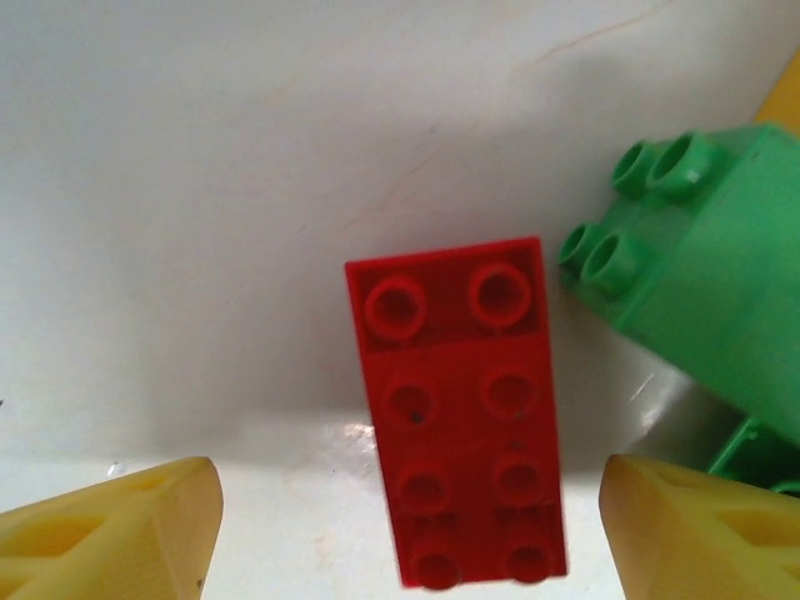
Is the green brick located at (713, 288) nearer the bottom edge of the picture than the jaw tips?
No.
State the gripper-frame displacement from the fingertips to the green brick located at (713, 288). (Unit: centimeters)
4.0cm right, 4.5cm up and 1.0cm back to get there.
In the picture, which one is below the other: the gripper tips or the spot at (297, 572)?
The spot at (297, 572) appears below the gripper tips in the picture.
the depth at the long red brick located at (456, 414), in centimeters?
Around 8.2cm.
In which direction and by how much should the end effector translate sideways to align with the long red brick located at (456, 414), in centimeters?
I'd say 0.8cm right.
